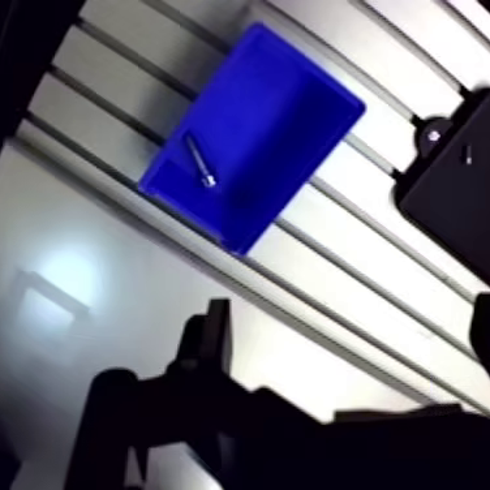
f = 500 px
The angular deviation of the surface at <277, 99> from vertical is 88°.
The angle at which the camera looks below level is 67°.
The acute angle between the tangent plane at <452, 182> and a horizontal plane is 2°.
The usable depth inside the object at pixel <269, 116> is 3 inches.
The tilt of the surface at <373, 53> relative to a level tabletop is 0°.
